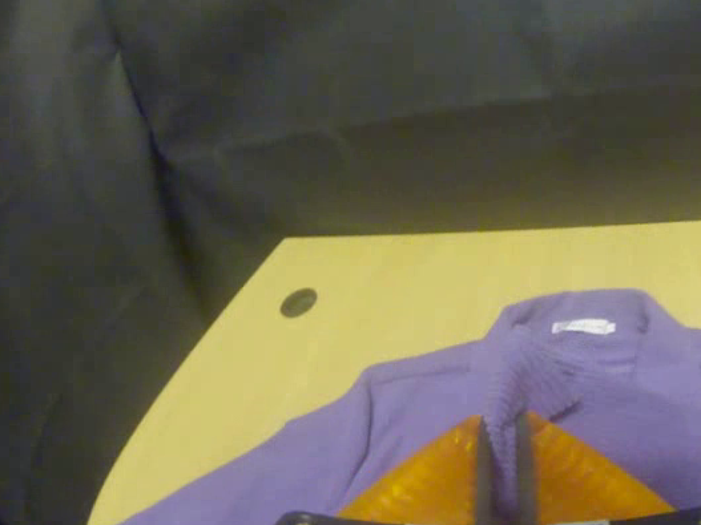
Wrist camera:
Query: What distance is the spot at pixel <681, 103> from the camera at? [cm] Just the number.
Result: 27.6
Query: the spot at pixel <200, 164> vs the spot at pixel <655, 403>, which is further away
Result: spot at pixel <200, 164>
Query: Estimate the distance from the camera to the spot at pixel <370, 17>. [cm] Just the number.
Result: 40.5
